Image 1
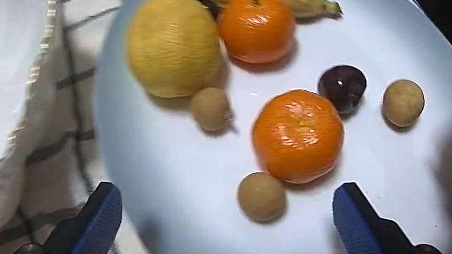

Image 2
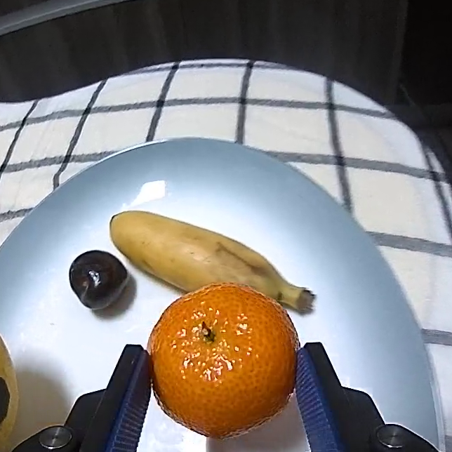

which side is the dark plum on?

Left

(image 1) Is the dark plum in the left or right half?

Right

